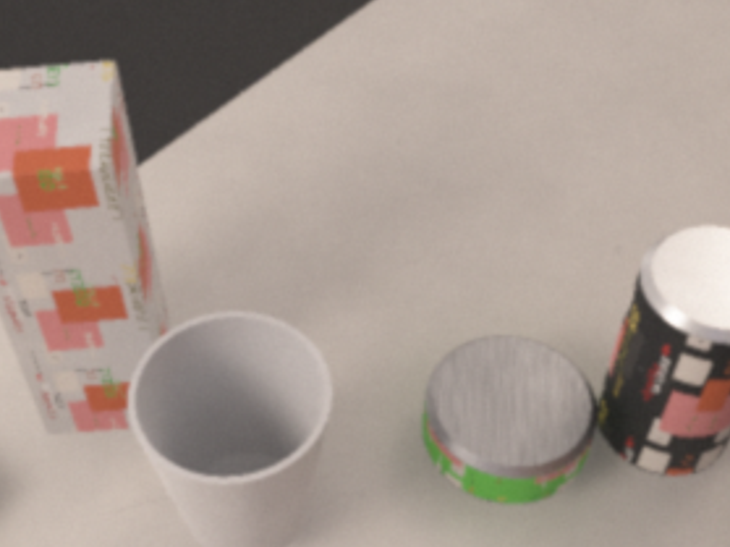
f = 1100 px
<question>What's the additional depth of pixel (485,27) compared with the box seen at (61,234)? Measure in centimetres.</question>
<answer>about 34.2 centimeters</answer>
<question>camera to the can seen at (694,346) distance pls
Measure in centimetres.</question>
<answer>about 49.2 centimeters</answer>
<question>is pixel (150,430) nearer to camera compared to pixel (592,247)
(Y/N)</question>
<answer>Y</answer>
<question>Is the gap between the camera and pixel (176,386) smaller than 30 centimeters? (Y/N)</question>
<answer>N</answer>
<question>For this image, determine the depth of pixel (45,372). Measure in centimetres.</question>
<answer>about 53.9 centimeters</answer>
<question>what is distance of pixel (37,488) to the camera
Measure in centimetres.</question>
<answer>about 56.3 centimeters</answer>
